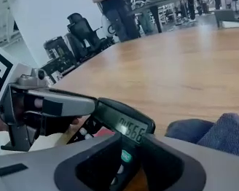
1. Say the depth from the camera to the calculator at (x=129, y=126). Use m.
0.129 m.
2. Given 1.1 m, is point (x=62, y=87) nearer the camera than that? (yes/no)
Yes.
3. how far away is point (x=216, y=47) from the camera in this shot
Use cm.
24.9 cm.
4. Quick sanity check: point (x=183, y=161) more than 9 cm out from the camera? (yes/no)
No.
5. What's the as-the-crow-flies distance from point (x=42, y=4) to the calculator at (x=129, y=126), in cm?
424.9 cm.
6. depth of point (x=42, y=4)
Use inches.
92.4 in.
